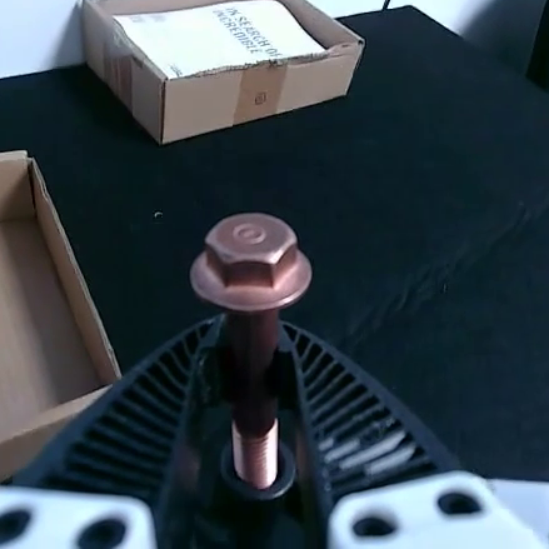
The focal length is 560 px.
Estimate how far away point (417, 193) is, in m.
0.420
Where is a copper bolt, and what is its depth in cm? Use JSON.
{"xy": [253, 270], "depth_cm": 10.1}
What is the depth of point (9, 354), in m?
0.262
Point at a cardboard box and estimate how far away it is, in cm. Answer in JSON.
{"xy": [180, 108], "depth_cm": 37.1}
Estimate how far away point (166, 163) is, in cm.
38.0
